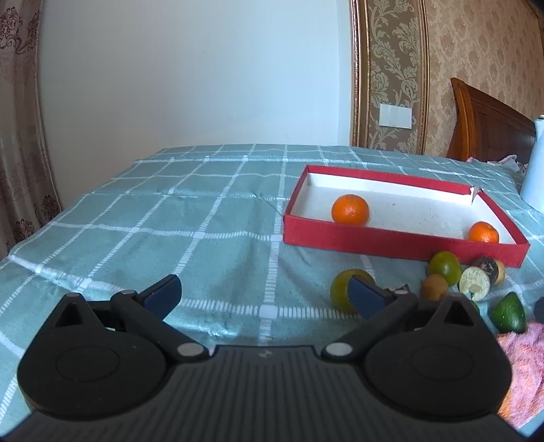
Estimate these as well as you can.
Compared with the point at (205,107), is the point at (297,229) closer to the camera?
yes
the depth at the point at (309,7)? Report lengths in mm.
709
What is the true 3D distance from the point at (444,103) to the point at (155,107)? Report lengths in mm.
1302
